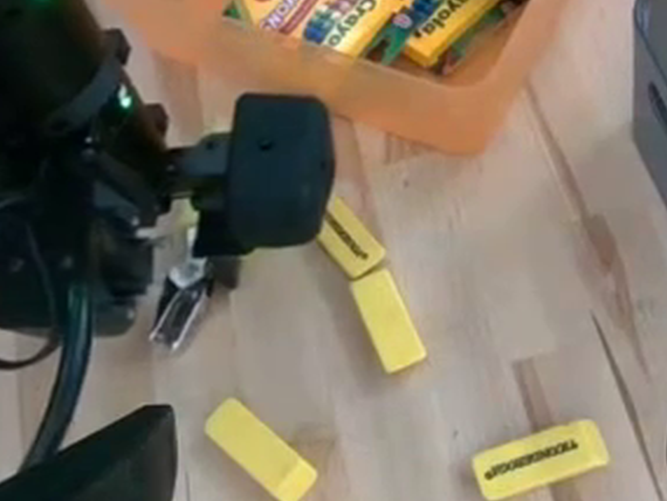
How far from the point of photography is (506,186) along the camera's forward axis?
1.314ft

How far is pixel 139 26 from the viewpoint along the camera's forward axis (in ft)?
1.55

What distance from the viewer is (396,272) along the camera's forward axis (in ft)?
1.28

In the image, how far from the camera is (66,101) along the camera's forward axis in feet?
0.89

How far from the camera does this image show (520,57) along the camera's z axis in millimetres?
404

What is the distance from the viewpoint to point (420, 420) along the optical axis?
0.35m

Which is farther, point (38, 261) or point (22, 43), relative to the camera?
point (38, 261)

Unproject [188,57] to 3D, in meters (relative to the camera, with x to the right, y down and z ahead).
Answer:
(-0.088, -0.117, 0.481)

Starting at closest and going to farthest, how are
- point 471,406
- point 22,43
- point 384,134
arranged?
point 22,43
point 471,406
point 384,134

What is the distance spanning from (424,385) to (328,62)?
0.563 feet

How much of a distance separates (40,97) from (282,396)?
0.18 m

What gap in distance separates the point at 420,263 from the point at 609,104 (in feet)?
0.45

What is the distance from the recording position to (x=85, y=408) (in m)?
0.40

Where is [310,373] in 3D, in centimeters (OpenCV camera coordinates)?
(-1.1, 6.1, 37.6)

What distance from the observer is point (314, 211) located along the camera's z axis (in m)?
0.32

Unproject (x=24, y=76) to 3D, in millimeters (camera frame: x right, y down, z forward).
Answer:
(-100, -56, 257)

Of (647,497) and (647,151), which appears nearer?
(647,497)

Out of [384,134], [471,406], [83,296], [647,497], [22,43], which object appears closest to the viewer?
[22,43]

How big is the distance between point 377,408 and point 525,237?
0.376ft

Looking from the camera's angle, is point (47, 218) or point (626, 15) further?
point (626, 15)

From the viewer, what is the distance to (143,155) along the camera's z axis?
12.38 inches

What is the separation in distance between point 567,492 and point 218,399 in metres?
0.17

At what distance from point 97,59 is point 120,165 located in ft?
0.13
